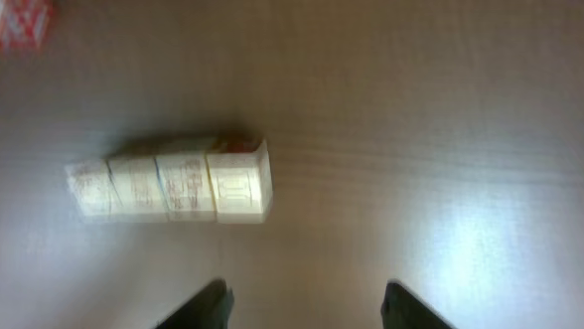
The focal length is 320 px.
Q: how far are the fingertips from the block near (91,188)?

About 17.4 cm

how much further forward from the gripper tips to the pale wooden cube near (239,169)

About 9.6 cm

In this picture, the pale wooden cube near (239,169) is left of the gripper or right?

Left

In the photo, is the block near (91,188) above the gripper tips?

Yes

